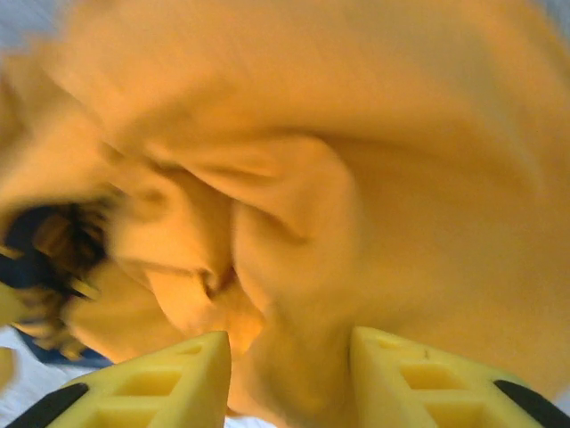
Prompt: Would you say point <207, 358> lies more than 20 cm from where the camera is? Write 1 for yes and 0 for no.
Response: 0

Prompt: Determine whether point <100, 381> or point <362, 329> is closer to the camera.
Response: point <100, 381>

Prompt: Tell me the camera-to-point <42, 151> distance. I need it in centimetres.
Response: 13.4 cm

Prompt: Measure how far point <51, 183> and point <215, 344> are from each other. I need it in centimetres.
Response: 10.3 cm

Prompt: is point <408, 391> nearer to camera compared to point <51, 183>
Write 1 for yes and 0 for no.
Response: 1

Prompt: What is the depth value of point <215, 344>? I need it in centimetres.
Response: 8.1 cm

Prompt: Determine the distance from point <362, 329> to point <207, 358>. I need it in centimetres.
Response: 3.9 cm

